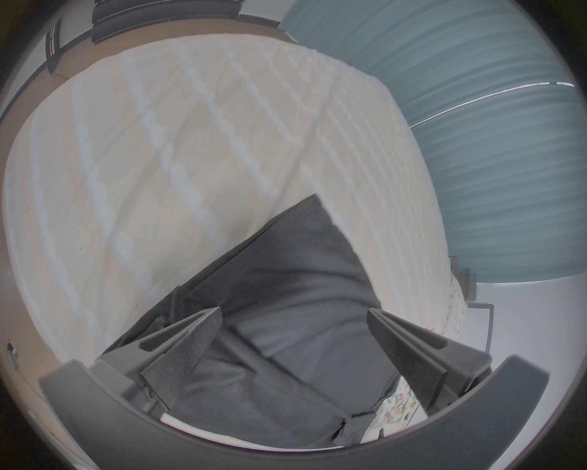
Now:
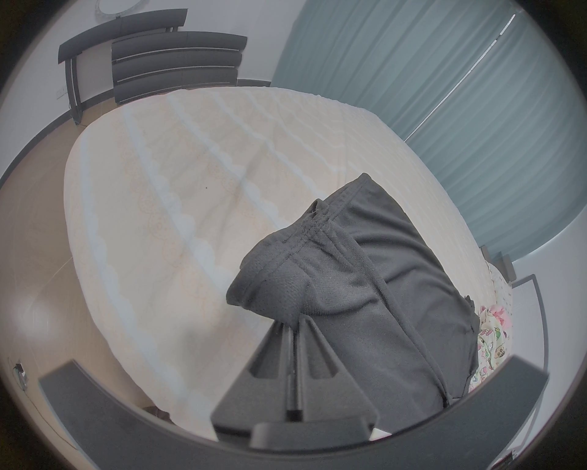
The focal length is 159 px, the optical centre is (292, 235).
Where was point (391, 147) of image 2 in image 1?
[389, 136]
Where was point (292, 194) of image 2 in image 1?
[174, 248]
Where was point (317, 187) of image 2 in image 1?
[218, 228]
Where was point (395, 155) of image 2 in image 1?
[389, 149]
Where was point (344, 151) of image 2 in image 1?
[303, 146]
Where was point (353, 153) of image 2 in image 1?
[319, 149]
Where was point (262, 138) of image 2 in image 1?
[160, 139]
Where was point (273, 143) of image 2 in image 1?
[175, 146]
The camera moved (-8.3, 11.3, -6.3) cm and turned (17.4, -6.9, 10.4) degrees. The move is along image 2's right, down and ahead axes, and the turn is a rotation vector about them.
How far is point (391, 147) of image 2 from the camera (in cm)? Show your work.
In image 1: (389, 136)
Lens distortion: too large to triangulate
Estimated depth ≈ 54.9 cm
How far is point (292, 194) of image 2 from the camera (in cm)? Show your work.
In image 1: (174, 248)
Lens distortion: too large to triangulate
Estimated depth ≈ 18.3 cm
